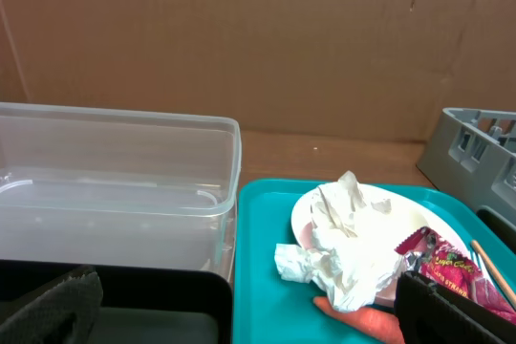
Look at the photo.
If a curtain were drawn across the photo starting from the right edge, would the red snack wrapper be hidden before the centre is?
1: yes
2: no
1
With pixel x increasing to the right, is the red snack wrapper's x-coordinate minus the image centre's x positive or negative?
1: positive
2: negative
1
